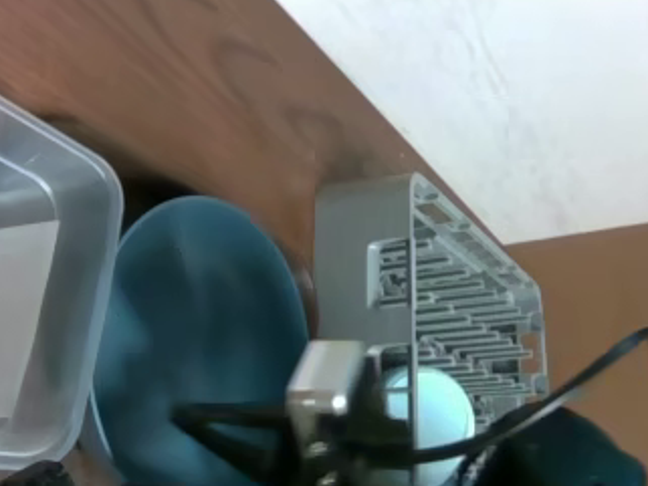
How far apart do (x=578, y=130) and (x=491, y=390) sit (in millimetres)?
357

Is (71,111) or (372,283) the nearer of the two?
(71,111)

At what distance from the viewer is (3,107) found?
26.4cm

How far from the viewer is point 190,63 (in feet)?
1.705

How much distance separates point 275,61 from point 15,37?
0.896 ft

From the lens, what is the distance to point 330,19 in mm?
668

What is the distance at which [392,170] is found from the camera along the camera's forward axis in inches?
32.45

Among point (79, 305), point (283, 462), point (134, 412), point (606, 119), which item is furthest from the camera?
point (606, 119)

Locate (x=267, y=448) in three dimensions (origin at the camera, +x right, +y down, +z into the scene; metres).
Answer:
(-0.030, 0.114, 0.363)

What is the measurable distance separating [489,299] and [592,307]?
0.319 metres

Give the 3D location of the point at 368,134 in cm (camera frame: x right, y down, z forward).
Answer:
(5.5, -12.8, 78.0)

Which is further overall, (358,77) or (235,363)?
(358,77)

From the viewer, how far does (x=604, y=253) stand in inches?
42.99

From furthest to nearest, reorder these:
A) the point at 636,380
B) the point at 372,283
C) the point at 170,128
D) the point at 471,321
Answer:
1. the point at 636,380
2. the point at 471,321
3. the point at 372,283
4. the point at 170,128

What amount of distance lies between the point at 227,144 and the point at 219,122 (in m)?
0.018

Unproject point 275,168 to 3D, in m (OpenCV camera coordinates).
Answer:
(-0.041, -0.066, 0.597)

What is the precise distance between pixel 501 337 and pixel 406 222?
0.370 metres

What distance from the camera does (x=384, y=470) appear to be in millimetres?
307

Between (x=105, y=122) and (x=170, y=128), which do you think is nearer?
(x=105, y=122)

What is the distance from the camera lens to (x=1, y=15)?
0.385 m

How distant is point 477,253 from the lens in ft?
2.508

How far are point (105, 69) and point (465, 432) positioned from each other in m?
0.408

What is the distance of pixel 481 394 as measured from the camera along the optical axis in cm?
75.4
